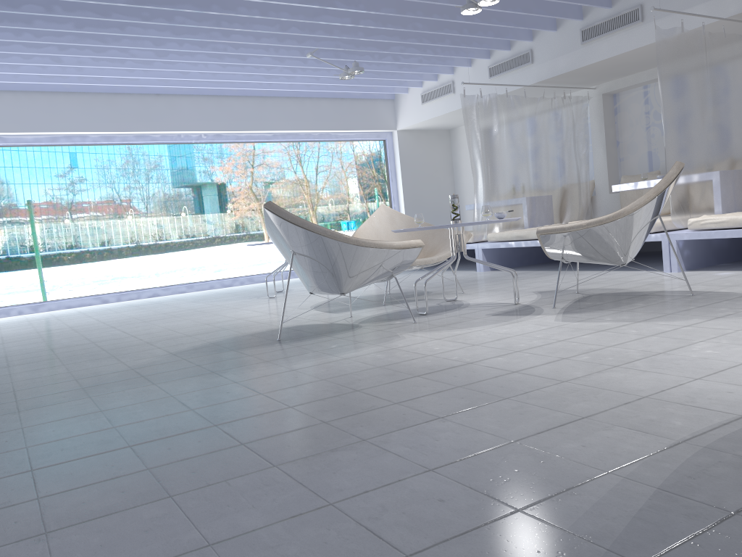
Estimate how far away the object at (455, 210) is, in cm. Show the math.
Opposite edges: (454, 193), (456, 223)
Real size ~ 19.2 cm
Size in pixels = sqrt((456 - 454)**2 + (223 - 193)**2) = 30 px
Focal length ~ 640 px
Distance from the camera = focal length * real size / size in pixels = 640 * 19.2 / 30 = 409.6 cm
